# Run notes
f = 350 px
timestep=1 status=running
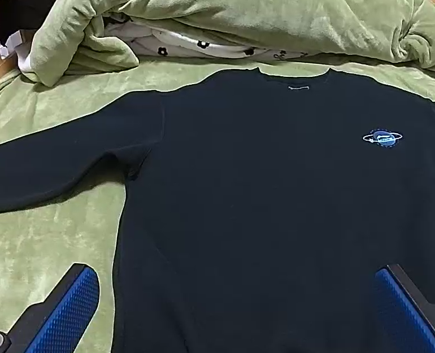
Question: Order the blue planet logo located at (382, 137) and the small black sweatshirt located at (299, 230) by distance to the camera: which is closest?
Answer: The small black sweatshirt

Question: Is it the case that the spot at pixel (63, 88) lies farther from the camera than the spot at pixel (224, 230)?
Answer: Yes

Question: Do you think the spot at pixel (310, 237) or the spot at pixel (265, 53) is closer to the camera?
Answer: The spot at pixel (310, 237)

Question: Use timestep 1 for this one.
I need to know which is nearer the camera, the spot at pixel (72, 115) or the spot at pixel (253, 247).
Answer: The spot at pixel (253, 247)

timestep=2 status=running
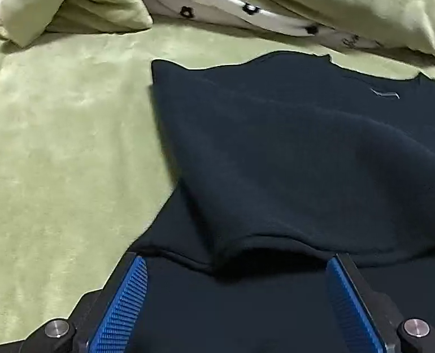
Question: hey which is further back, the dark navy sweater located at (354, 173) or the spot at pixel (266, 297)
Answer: The dark navy sweater located at (354, 173)

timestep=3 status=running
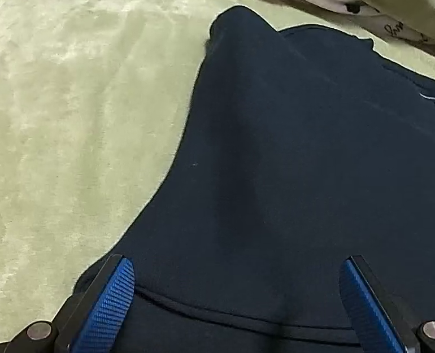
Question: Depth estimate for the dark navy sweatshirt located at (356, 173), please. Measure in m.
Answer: 0.227 meters

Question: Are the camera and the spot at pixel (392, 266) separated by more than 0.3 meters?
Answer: No

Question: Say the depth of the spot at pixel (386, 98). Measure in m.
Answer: 0.302 meters

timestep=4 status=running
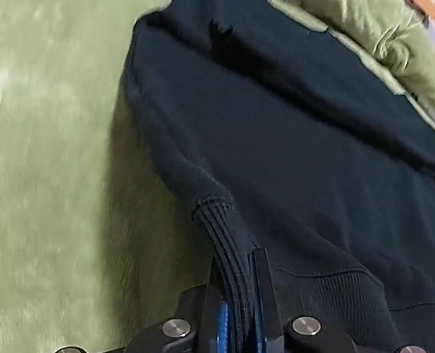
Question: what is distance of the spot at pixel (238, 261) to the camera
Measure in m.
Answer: 0.102 meters

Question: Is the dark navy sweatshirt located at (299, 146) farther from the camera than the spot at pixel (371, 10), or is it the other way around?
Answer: The spot at pixel (371, 10)

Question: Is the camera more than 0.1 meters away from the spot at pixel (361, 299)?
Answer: Yes

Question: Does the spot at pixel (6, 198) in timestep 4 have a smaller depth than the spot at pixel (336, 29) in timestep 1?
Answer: Yes

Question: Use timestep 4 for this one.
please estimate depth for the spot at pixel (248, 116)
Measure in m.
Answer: 0.311 meters

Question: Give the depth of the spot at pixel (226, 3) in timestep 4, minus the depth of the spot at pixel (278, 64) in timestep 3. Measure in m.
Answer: 0.173 meters

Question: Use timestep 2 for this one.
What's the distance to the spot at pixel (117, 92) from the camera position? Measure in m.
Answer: 0.385 meters

